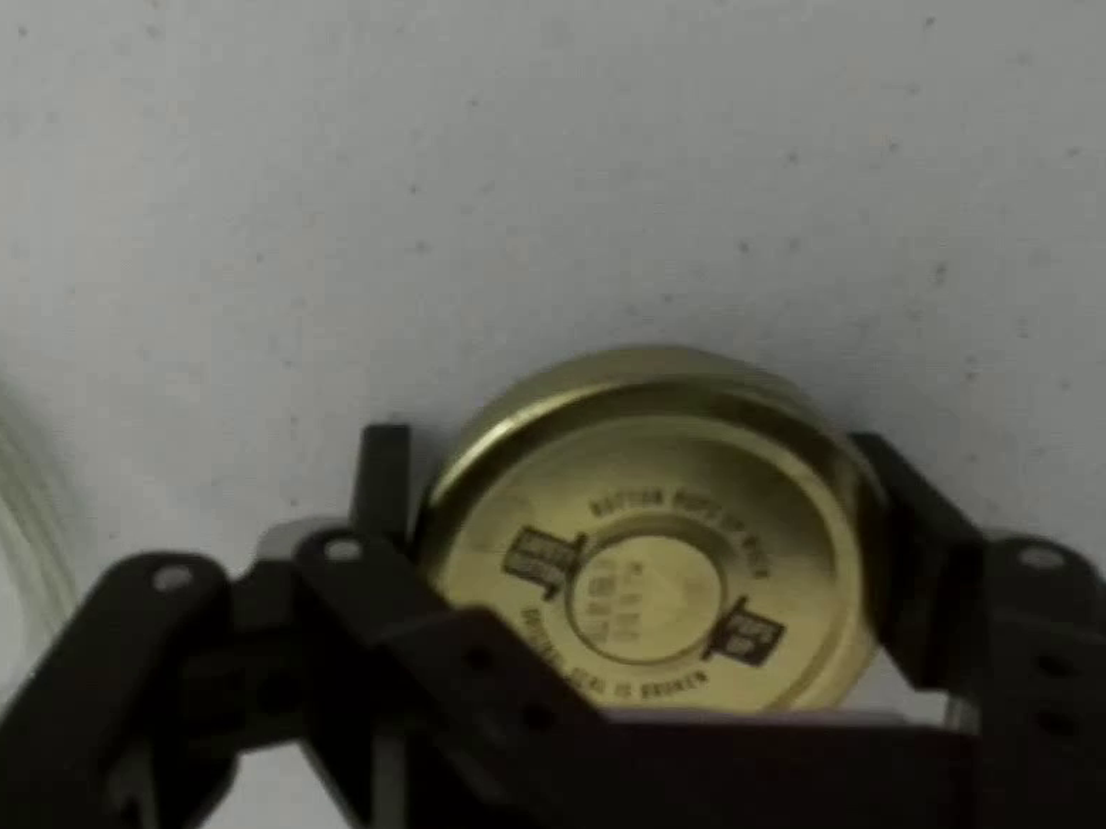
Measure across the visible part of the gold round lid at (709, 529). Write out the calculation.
Physical size ≈ 5.6 cm
Endpoints: (435, 517), (864, 537)
Size in pixels = √((864 − 435)² + (537 − 517)²) = 429 px
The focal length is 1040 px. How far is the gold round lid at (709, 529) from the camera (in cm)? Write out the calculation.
Depth = focal length × physical size / size in pixels = 1040 × 5.6 / 429 = 13.6 cm
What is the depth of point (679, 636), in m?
0.140
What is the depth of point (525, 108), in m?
0.153
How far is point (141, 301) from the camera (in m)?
0.164
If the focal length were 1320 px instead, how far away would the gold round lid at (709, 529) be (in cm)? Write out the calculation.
Depth = focal length × physical size / size in pixels = 1320 × 5.6 / 429 = 17.2 cm
